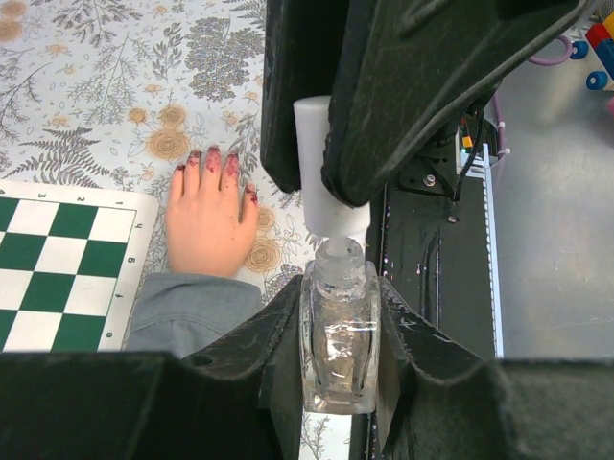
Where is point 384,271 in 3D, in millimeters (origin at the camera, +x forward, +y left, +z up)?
(430, -82, -44)

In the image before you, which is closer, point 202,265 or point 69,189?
point 202,265

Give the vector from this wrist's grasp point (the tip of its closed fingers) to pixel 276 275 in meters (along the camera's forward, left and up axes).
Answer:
(0.273, 0.042, -0.026)

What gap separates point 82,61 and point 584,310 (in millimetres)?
660

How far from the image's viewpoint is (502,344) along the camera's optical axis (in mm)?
402

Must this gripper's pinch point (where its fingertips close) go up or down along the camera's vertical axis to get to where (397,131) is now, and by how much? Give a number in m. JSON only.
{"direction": "up", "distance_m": 0.042}

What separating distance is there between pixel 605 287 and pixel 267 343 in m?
0.503

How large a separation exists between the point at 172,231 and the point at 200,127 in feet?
0.512

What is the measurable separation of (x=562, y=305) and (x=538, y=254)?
0.205ft

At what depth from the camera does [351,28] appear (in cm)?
7.7

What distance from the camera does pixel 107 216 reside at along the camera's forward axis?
17.20 inches

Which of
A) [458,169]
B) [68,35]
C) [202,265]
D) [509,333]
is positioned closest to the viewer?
[202,265]

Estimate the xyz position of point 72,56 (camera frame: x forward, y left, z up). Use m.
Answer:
(0.532, 0.285, 0.213)

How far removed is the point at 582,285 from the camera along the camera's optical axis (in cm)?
44.1

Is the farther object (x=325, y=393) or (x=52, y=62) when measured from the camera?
(x=52, y=62)

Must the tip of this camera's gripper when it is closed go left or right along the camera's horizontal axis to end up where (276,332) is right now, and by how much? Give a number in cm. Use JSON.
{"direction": "left", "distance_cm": 1.9}

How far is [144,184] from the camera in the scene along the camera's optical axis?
45.8 cm

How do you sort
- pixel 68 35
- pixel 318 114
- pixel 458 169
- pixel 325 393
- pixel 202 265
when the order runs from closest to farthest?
pixel 318 114 → pixel 325 393 → pixel 202 265 → pixel 458 169 → pixel 68 35

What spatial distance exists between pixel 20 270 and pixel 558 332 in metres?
0.538

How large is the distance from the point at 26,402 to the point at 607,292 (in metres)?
0.549

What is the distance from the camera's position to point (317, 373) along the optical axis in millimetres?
107

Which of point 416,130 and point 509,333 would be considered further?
point 509,333

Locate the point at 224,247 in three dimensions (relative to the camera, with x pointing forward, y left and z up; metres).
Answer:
(0.395, 0.076, -0.017)

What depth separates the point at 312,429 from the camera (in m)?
0.359

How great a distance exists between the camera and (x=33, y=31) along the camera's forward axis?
545mm

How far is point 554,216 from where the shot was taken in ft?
1.576

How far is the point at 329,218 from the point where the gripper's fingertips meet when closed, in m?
0.057
